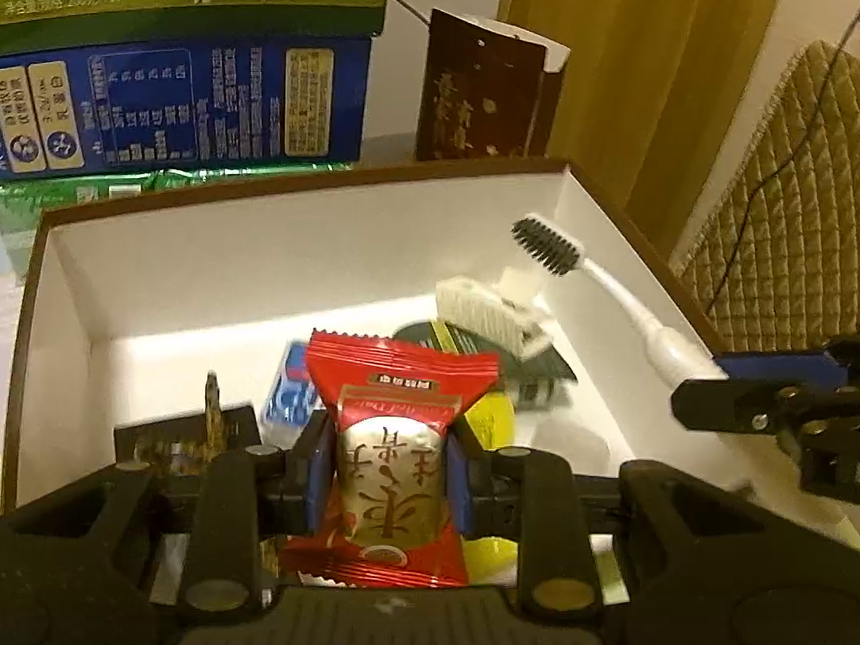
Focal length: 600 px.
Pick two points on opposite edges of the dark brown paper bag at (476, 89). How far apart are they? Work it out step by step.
Physical size ≈ 11.4 cm
Endpoints: (423, 84), (558, 98)
Size in pixels = √((558 - 423)² + (98 - 84)²) = 136 px
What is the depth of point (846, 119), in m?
0.604
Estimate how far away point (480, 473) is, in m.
0.104
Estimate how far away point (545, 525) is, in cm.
7.7
